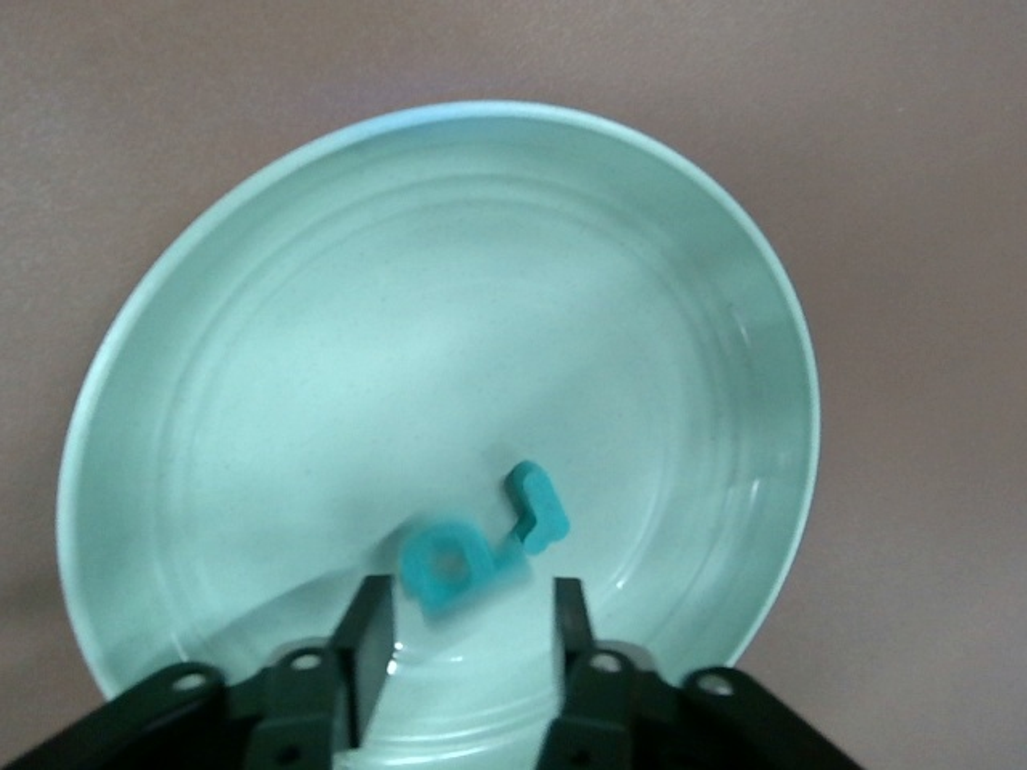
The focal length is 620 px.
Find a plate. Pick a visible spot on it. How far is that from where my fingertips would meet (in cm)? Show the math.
Where the fingertips would meet: pixel (476, 613), depth ~ 16.4 cm
Plate: pixel (403, 321), depth ~ 16.0 cm
Ahead = object depth - fingertip depth = 16.0 - 16.4 = -0.4 cm
Right of the fingertips ~ -1.9 cm
Down from the fingertips ~ -7.7 cm
Distance = sqrt(ahead**2 + right**2 + down**2) = sqrt((-0.4)**2 + (-1.9)**2 + (-7.7)**2) = 7.9 cm
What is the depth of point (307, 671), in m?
0.114
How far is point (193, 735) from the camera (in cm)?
10.1
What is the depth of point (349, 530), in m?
0.167
